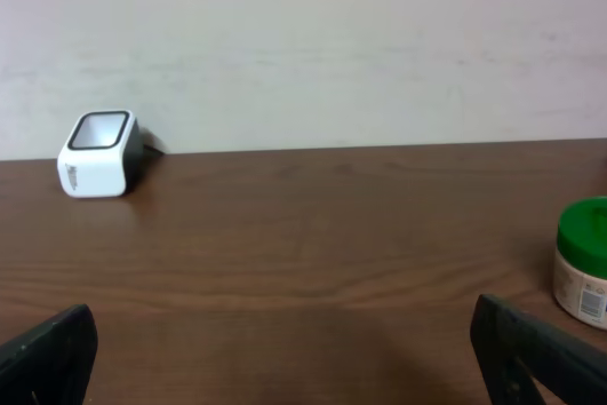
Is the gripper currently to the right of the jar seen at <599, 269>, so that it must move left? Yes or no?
no
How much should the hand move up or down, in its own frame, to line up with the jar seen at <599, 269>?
3.3in down
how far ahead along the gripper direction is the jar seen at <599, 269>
~5.8in
